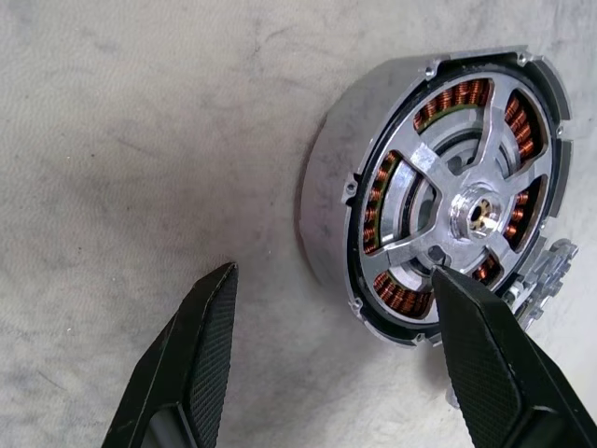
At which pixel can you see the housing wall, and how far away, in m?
(327, 206), 0.101 m

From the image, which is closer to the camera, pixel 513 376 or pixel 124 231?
pixel 513 376

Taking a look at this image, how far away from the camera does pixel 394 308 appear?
12.2 cm

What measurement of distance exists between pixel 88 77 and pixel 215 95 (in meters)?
0.029

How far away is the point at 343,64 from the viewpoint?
0.112m

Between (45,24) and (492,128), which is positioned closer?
(45,24)

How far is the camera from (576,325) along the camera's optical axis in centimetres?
28.0

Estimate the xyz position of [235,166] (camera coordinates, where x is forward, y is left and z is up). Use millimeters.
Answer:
(101, 16, 16)

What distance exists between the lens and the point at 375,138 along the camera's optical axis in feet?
0.307

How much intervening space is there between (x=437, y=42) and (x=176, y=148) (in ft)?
0.329

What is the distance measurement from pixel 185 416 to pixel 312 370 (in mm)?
85

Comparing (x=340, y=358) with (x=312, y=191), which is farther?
(x=340, y=358)

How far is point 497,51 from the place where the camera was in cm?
10.8

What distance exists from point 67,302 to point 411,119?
0.333ft

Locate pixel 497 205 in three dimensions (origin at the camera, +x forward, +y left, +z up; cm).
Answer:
(12.3, -6.8, 0.6)

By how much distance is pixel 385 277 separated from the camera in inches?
4.78

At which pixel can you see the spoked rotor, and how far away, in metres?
[474, 212], 0.122 metres

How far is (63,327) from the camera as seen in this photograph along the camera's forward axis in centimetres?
9.2

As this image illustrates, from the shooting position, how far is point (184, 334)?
73 mm
